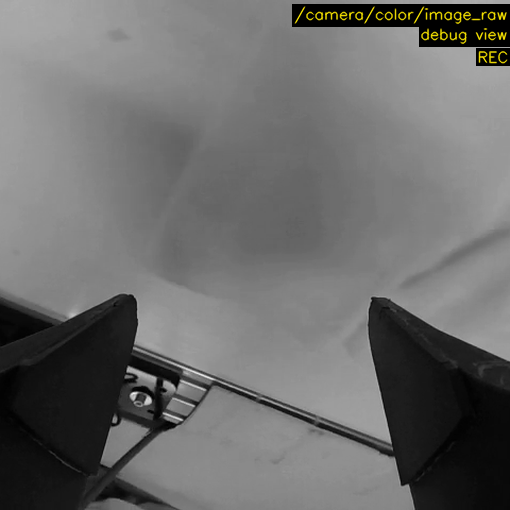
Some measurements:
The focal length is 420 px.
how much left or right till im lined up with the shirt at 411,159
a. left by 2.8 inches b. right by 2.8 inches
b. right by 2.8 inches
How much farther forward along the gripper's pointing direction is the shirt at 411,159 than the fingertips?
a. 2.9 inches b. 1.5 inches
a. 2.9 inches
